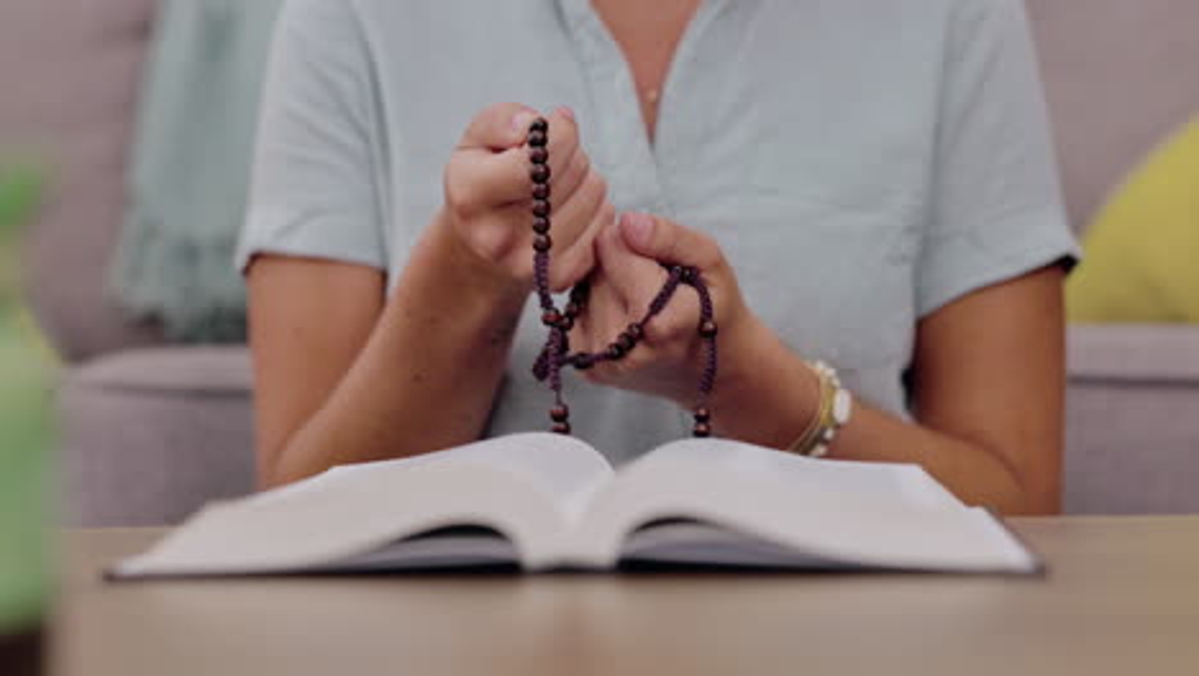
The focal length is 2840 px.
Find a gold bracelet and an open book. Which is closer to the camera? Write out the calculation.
Gold bracelet: at (826, 413), depth ≈ 129.5 cm
Open book: at (587, 518), depth ≈ 94.9 cm
Depths: 94.9 < 129.5
Answer: open book
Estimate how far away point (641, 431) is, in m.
1.389
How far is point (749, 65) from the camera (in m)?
1.416
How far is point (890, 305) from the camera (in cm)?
142.0
